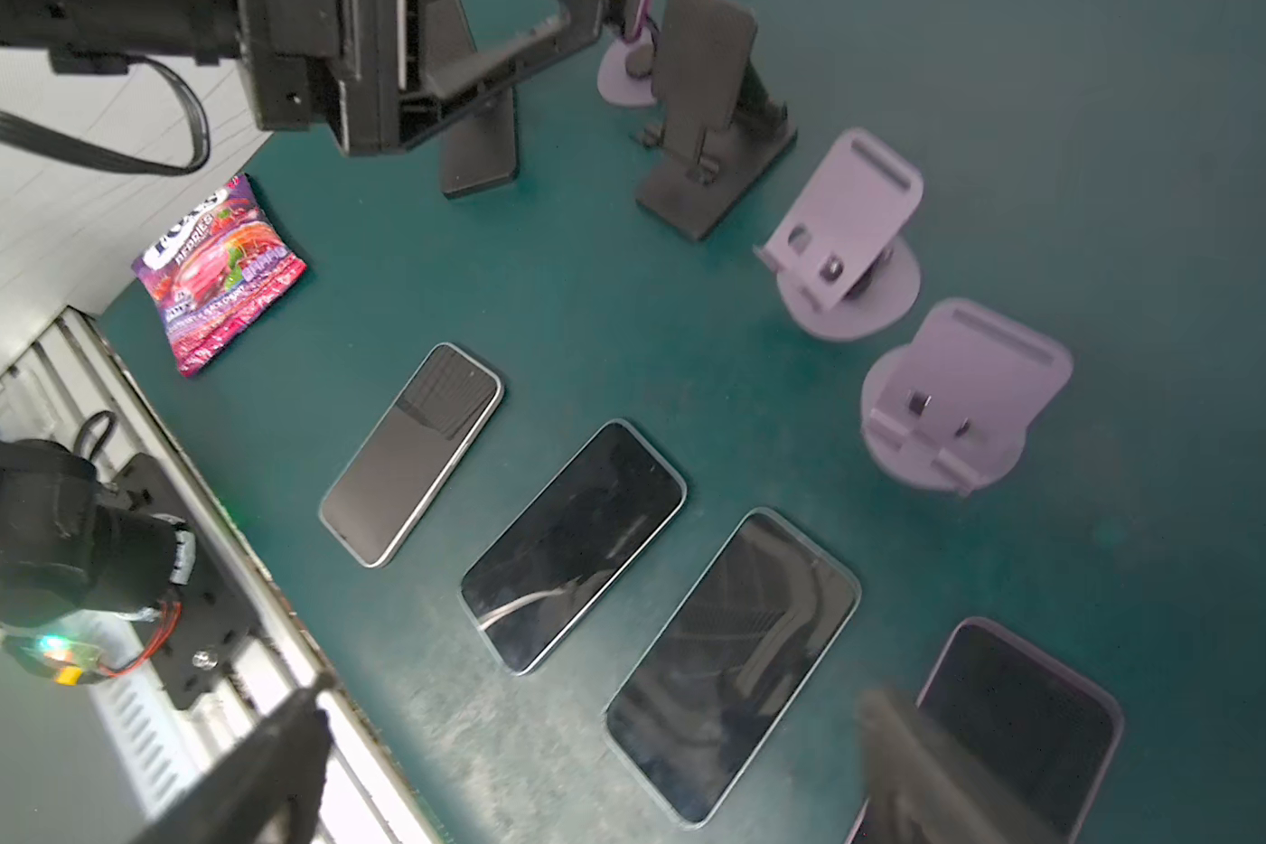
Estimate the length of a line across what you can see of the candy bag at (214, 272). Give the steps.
Real size ≈ 11.9 cm
Opposite edges: (162, 318), (269, 225)
Apparent size = √((269 - 162)² + (318 - 225)²) = 142 px
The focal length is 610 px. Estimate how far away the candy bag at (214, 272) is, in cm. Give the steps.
Depth = focal length · real size / apparent size = 610 · 11.9 / 142 = 51.1 cm
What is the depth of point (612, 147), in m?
0.498
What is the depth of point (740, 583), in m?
0.343
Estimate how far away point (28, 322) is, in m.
0.594
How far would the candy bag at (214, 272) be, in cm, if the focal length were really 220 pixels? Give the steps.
Depth = focal length · real size / apparent size = 220 · 11.9 / 142 = 18.4 cm
